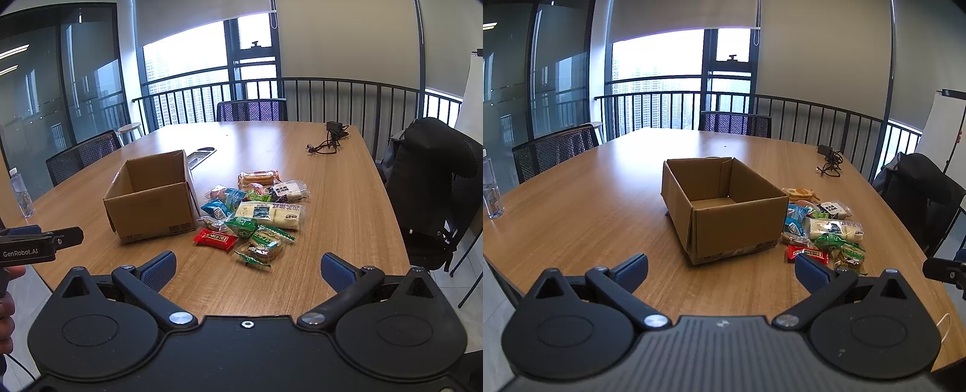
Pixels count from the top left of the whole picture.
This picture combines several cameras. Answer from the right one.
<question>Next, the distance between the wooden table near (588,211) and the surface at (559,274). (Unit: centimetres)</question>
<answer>Roughly 43.1 centimetres.</answer>
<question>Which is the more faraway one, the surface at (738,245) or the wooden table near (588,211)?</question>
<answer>The wooden table near (588,211) is further.</answer>
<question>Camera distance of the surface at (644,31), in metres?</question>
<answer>1.800 metres.</answer>
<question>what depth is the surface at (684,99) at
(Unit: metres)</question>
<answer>The depth is 2.005 metres.</answer>
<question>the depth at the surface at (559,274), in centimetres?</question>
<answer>Close to 7.4 centimetres.</answer>
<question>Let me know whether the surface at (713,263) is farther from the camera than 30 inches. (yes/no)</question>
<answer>No</answer>
